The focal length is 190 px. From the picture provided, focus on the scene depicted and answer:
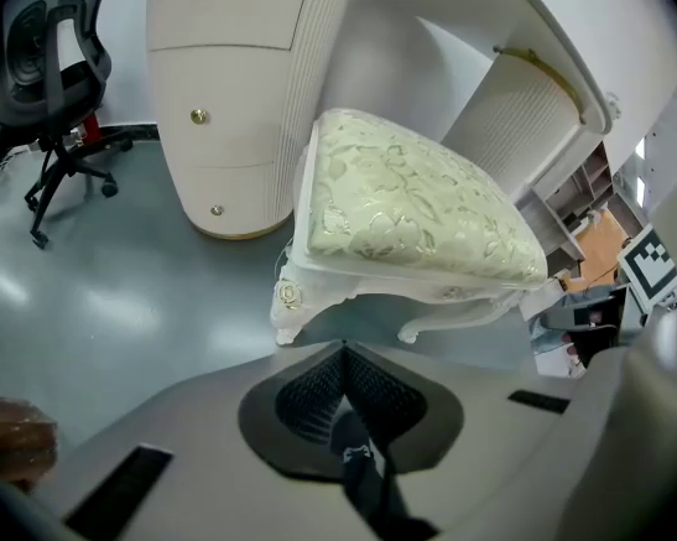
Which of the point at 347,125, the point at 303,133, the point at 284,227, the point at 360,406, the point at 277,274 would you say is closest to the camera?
the point at 360,406

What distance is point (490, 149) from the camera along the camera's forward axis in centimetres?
32.8

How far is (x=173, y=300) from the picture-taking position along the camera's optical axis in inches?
14.61

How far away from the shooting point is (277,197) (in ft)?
1.317

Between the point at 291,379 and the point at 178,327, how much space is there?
1.502 feet

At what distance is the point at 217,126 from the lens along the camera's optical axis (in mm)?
211

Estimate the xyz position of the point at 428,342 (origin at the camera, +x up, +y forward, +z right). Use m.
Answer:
(-0.224, 0.526, 0.274)

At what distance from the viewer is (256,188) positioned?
1.124ft

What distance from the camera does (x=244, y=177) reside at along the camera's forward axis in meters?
0.306

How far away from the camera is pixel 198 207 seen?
351 millimetres

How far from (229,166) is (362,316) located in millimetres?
459

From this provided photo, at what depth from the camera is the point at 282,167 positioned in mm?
339

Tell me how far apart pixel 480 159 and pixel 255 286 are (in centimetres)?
66.2

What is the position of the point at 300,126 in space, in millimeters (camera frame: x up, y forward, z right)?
(273, 293, -75)

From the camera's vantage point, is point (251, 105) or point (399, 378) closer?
point (399, 378)

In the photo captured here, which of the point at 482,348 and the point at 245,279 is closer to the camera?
the point at 245,279

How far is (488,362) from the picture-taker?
1.837 feet

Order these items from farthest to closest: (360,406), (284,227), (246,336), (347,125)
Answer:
(284,227) → (246,336) → (347,125) → (360,406)

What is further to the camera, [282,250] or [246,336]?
[282,250]

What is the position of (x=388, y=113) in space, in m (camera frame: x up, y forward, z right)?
(0.606, 0.565, 0.193)

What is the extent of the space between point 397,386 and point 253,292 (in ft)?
1.422

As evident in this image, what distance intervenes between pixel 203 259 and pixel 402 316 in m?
0.576

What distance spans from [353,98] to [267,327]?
0.802m
